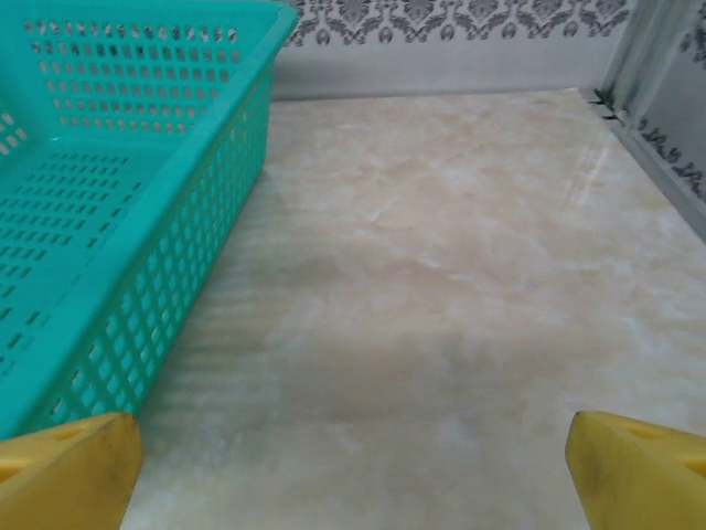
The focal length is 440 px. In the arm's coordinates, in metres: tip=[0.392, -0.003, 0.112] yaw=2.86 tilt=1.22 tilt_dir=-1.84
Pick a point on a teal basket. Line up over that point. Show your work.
Teal basket: pixel (166, 276)
Where the gripper would land: below the image
Error right in the image ≈ -0.085 m
Error up in the image ≈ 0.094 m
Image right, in the arm's axes = (cos(yaw), sin(yaw)) = (cos(2.86), sin(2.86)) = (-0.961, 0.278)
Image up, in the arm's axes = (-sin(yaw), cos(yaw)) = (-0.278, -0.961)
Move = error right × image right + error up × image up = -0.085 × (-0.961, 0.278) + 0.094 × (-0.278, -0.961) = (0.056, -0.114) m
Goal = tip + move = (0.392, -0.003) + (0.056, -0.114) = (0.448, -0.117) m
Distance to move = √(0.056² + (-0.114)²) = 0.127 m
Already lined up (within 0.02 m)? 0.127 ≥ 0.02, so no
